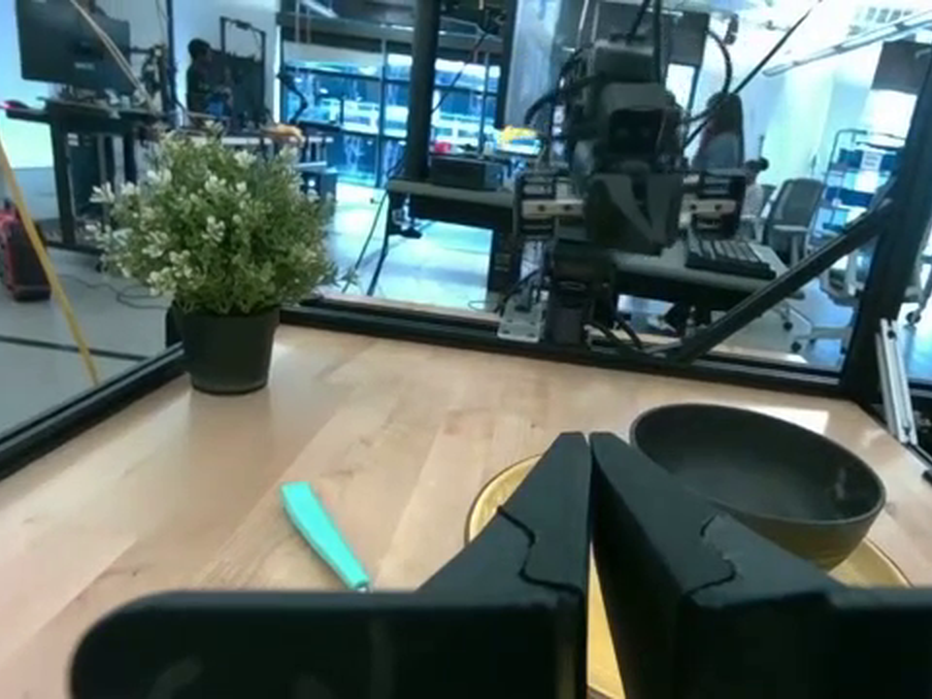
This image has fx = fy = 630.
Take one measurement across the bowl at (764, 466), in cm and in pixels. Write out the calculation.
Real size ≈ 14.3 cm
Edges: (663, 407), (867, 530)
Apparent size = √((867 - 663)² + (530 - 407)²) = 238 px
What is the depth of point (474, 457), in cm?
51.1
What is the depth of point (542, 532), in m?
0.069
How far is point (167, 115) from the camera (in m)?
3.792
